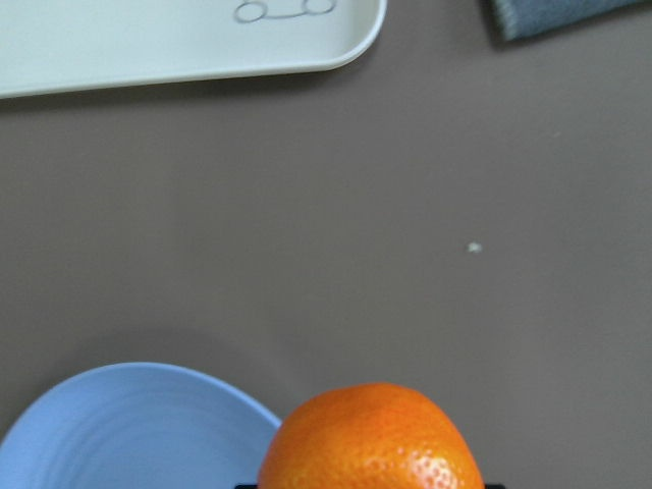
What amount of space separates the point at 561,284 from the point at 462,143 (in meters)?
0.089

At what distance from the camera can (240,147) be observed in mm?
281

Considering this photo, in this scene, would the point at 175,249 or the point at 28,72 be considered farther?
the point at 28,72

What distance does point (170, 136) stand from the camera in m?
0.292

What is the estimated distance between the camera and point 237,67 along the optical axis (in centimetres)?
27.3

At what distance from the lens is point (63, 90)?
303 millimetres

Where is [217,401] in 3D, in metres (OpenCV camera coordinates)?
(-0.060, 0.088, 0.259)

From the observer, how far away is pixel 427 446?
0.134 m

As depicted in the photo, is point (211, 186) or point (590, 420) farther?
point (211, 186)

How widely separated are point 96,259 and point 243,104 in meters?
0.136

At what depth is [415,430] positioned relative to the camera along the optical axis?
0.138m

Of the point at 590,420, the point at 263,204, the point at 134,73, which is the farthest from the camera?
the point at 134,73

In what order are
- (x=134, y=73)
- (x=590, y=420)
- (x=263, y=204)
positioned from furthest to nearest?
(x=134, y=73), (x=263, y=204), (x=590, y=420)

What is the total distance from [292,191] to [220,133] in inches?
2.30

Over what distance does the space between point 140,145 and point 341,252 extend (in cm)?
14.6

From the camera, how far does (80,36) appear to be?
30.8cm

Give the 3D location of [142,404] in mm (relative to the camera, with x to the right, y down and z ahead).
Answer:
(-107, 94, 272)

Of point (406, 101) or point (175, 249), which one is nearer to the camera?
point (406, 101)

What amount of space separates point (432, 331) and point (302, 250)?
0.278 ft

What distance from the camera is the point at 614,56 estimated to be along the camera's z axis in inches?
9.34

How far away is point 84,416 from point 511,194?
0.272 metres

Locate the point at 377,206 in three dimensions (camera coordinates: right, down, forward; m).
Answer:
(0.028, -0.020, 0.261)

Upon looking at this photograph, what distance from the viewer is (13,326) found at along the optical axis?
1.025 feet
